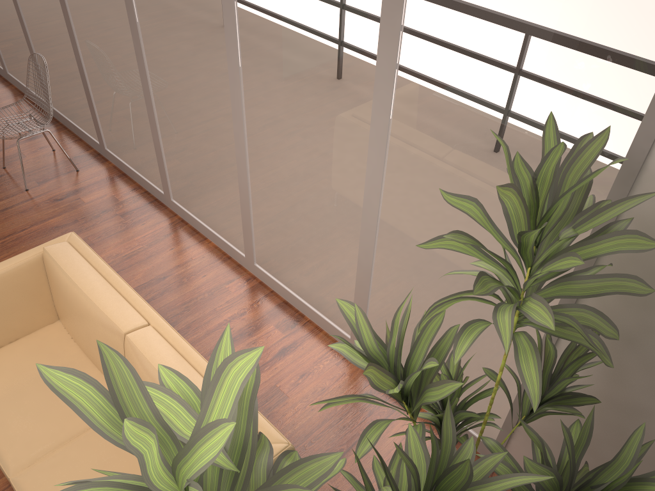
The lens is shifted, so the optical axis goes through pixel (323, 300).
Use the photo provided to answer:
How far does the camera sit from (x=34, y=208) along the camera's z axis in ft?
14.6

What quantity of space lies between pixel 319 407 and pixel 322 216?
1.08 m

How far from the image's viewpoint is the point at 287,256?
351 centimetres

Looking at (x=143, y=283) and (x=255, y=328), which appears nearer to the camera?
(x=255, y=328)

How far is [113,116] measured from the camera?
4441 millimetres

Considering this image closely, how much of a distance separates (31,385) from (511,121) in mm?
2452

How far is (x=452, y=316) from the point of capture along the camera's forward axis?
2.66 metres

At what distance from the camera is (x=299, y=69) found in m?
2.60

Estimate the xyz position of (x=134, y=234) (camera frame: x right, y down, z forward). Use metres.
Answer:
(-1.43, -0.50, 4.27)

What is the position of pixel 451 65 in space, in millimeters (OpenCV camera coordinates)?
(458, -836, 2010)

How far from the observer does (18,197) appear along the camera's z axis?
15.0 ft

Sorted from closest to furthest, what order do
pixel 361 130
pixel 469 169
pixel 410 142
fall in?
pixel 469 169 < pixel 410 142 < pixel 361 130

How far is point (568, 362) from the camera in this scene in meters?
1.84

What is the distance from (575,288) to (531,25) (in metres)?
0.83

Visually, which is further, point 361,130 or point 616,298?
point 361,130

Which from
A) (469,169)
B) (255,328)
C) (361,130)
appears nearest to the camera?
(469,169)

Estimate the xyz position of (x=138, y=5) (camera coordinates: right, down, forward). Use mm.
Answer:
(-1101, -1758, 3365)

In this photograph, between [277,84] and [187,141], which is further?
[187,141]

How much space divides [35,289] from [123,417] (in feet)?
7.78

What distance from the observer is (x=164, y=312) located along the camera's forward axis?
3708 mm

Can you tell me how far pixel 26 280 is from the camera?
2888 millimetres

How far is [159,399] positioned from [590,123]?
1.52 metres

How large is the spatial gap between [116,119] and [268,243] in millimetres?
1847
